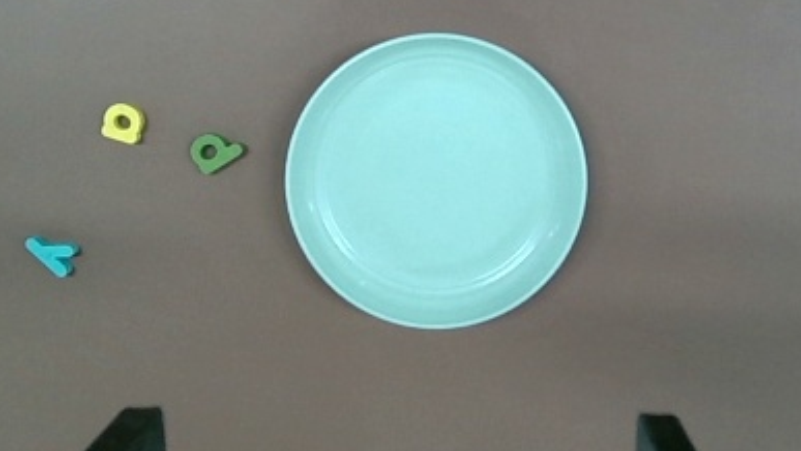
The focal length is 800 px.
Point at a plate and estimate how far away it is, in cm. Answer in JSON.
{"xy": [435, 166], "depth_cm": 55.0}
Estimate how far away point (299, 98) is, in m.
0.55
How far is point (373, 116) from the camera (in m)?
0.54
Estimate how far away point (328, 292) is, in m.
0.56
